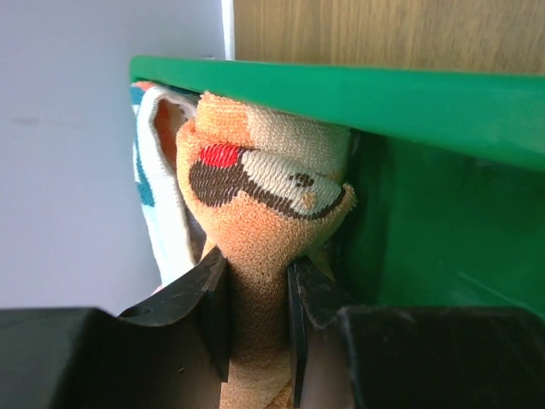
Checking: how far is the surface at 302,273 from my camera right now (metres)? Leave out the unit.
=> 0.100
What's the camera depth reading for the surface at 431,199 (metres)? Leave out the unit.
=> 0.123
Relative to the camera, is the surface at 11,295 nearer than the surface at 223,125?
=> no
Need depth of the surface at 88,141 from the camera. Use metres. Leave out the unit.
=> 0.212
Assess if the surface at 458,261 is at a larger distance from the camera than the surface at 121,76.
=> no
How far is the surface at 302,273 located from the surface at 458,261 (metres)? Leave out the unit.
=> 0.061
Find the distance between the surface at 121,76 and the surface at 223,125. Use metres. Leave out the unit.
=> 0.131
